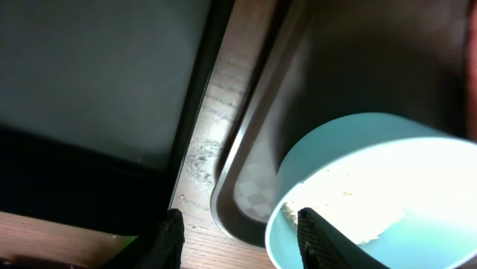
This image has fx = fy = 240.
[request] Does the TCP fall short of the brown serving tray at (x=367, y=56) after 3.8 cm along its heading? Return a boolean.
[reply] True
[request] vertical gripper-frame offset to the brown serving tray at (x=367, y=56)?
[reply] Up 5.4 cm
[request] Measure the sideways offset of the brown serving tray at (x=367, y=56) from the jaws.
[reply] Right 6.5 cm
